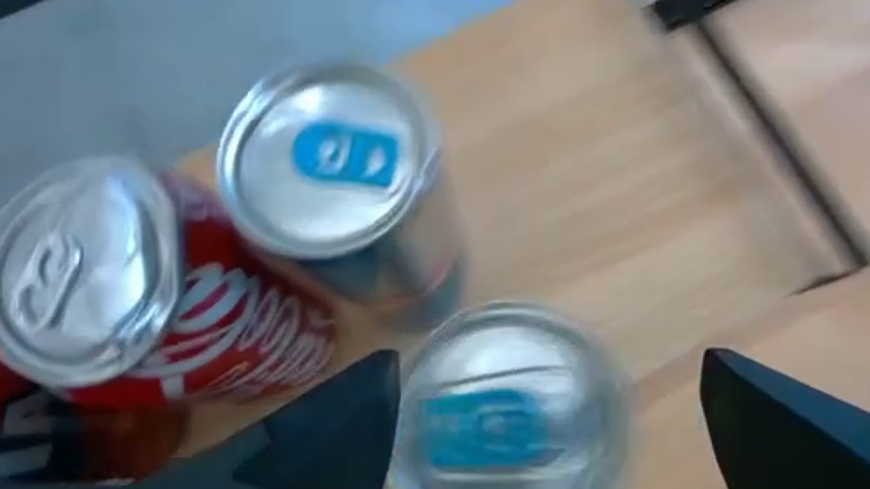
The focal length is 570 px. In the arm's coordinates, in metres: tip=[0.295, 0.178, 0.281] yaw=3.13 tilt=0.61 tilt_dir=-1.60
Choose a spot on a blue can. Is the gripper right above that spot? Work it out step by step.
Blue can: pixel (496, 416)
Where the gripper would land: (537, 379)
Gap right in the image ≈ -0.009 m
Gap up in the image ≈ -0.008 m
Image right, in the arm's axes = (cos(yaw), sin(yaw)) = (cos(3.13), sin(3.13)) = (-1.000, 0.012)
Image up, in the arm's axes = (-sin(yaw), cos(yaw)) = (-0.012, -1.000)
Move = gap right × image right + gap up × image up = -0.009 × (-1.000, 0.012) + (-0.008) × (-0.012, -1.000) = (0.009, 0.008) m
New position = tip + move = (0.295, 0.178) + (0.009, 0.008) = (0.304, 0.186) m
Length of the move = √(0.009² + 0.008²) = 0.012 m
Lined up (within 0.02 m)? 0.012 < 0.02, so yes
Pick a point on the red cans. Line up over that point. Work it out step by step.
Red cans: pixel (120, 305)
Where the gripper would land: (537, 379)
Gap right in the image ≈ -0.097 m
Gap up in the image ≈ 0.017 m
Image right, in the arm's axes = (cos(yaw), sin(yaw)) = (cos(3.13), sin(3.13)) = (-1.000, 0.012)
Image up, in the arm's axes = (-sin(yaw), cos(yaw)) = (-0.012, -1.000)
Move = gap right × image right + gap up × image up = -0.097 × (-1.000, 0.012) + 0.017 × (-0.012, -1.000) = (0.097, -0.018) m
New position = tip + move = (0.295, 0.178) + (0.097, -0.018) = (0.392, 0.160) m
Length of the move = √(0.097² + (-0.018)²) = 0.099 m
Lined up already (within 0.02 m)? 0.099 ≥ 0.02, so no
